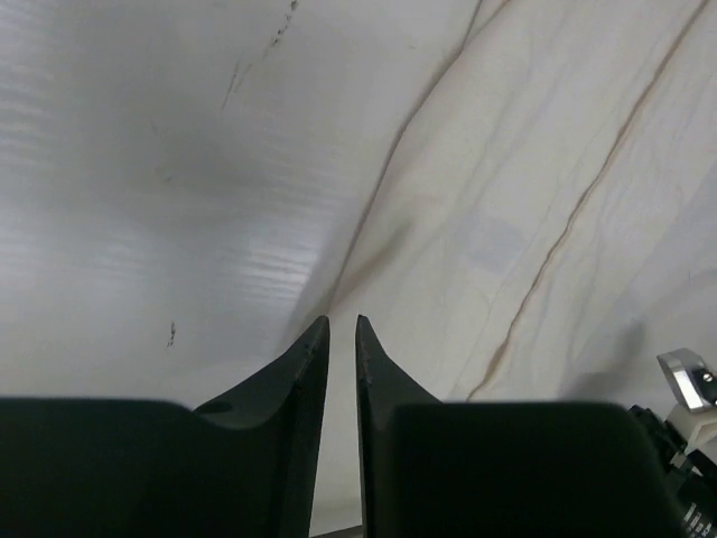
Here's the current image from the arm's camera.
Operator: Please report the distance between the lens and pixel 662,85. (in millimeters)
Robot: approximately 252 millimeters
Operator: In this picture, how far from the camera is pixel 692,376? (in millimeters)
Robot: approximately 323 millimeters
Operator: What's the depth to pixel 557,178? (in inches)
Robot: approximately 10 inches
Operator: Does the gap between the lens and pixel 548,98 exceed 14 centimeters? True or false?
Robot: true
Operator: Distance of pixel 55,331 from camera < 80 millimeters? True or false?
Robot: false
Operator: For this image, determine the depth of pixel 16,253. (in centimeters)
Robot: approximately 14 centimeters
